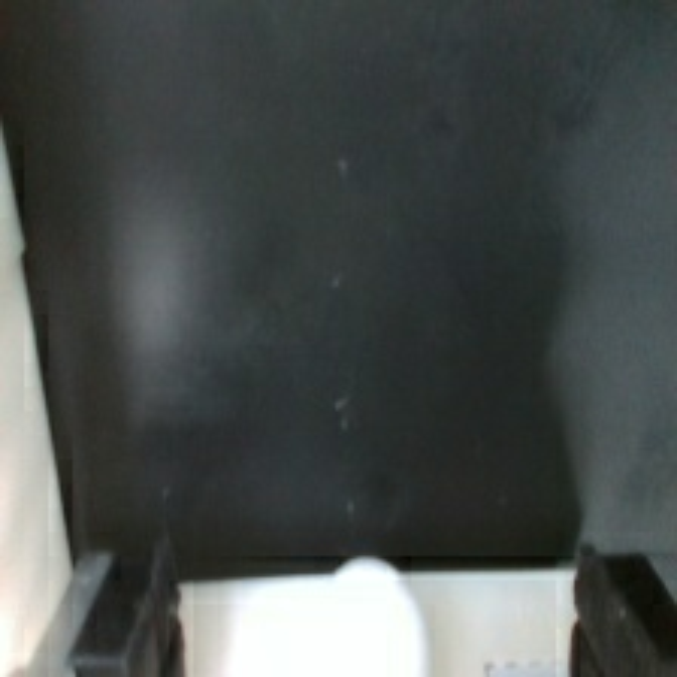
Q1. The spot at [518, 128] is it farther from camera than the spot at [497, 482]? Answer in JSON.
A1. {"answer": false}

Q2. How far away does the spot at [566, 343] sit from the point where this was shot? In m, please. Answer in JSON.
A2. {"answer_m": 0.096}

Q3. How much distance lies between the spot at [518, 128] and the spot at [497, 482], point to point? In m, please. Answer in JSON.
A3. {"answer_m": 0.044}

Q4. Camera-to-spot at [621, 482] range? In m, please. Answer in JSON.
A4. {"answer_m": 0.108}

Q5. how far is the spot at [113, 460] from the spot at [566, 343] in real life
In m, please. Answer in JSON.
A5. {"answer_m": 0.091}

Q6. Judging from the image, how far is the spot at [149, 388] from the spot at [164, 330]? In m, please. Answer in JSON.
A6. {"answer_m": 0.008}

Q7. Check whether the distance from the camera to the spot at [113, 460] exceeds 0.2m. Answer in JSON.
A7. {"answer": false}

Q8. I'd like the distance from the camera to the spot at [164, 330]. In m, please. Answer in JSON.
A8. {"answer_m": 0.088}

